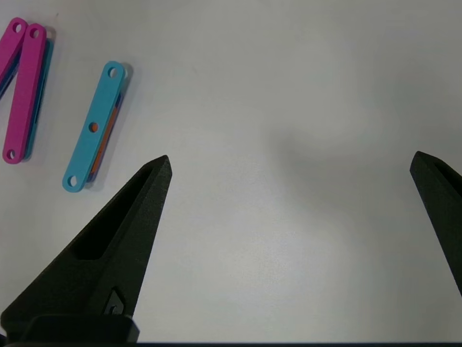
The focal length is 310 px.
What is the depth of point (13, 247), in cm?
29.3
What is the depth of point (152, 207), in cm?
10.6
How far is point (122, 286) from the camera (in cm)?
8.2
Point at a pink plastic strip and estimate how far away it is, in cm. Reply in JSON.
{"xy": [32, 52], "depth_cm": 28.1}
